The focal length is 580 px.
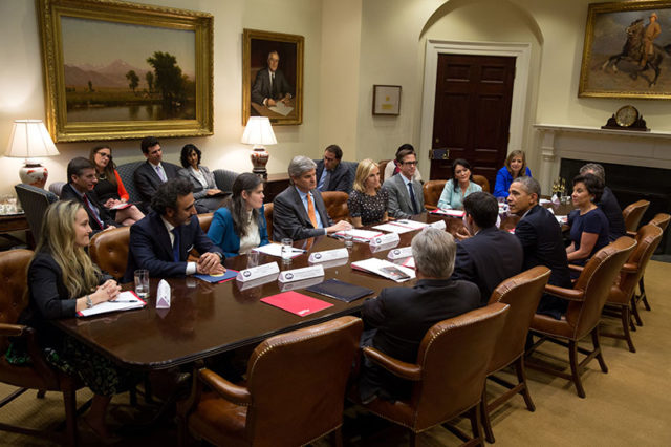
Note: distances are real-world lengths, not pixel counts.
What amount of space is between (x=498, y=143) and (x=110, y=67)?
18.3ft

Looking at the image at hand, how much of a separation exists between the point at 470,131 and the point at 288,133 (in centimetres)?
281

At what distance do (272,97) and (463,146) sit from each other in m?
3.08

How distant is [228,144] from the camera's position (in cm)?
736

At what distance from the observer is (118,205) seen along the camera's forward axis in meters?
5.60

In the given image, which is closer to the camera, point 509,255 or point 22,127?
point 509,255

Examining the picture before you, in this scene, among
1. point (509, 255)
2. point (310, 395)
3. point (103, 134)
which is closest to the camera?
point (310, 395)

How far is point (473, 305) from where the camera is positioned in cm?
265

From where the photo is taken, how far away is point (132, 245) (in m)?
3.23

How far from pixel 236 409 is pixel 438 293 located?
1.00m

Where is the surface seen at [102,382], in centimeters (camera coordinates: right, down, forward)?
(-110, 75, 271)

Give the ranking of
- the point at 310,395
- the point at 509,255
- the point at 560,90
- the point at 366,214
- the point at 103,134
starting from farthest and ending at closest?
the point at 560,90
the point at 103,134
the point at 366,214
the point at 509,255
the point at 310,395

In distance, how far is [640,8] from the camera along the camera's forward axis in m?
7.58

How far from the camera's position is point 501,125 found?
344 inches

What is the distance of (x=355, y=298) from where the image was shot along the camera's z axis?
2.96 metres

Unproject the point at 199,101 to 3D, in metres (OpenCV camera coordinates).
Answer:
(-1.63, -1.47, 6.93)

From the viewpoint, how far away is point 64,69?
5.74 metres

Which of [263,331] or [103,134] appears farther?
[103,134]

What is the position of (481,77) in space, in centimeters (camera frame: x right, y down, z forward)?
(219, -219, 860)

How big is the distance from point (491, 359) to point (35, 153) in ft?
14.7

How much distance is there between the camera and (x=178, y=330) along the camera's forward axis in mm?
2496

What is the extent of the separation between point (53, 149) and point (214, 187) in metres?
1.93

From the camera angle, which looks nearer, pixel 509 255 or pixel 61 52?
pixel 509 255
